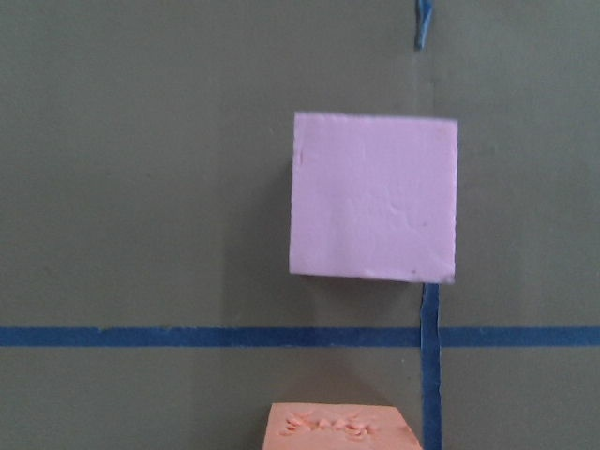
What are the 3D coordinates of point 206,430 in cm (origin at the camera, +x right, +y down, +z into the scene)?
(-4.5, 9.8, 21.1)

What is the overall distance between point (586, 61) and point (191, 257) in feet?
0.742

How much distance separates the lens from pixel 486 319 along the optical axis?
216 millimetres

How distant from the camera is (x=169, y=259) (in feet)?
0.711

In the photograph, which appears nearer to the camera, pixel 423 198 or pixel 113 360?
pixel 423 198

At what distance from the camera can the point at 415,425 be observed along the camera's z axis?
212 mm

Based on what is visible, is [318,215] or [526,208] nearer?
[318,215]

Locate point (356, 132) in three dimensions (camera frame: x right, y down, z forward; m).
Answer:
(0.021, -0.035, 0.163)

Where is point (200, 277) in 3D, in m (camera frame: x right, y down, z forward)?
(-0.050, 0.025, 0.216)

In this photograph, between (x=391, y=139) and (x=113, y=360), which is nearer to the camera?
(x=391, y=139)

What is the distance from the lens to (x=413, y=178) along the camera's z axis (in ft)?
0.532

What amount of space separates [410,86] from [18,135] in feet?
0.659

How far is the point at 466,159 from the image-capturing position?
0.727ft

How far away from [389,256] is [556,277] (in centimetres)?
11.2

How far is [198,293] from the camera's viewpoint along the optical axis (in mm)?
216

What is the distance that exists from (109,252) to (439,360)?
171mm

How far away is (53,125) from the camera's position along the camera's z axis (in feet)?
0.725

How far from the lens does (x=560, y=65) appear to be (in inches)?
8.84

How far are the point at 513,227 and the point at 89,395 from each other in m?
0.225

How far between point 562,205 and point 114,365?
0.236 meters

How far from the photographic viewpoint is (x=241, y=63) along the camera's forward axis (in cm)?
22.3
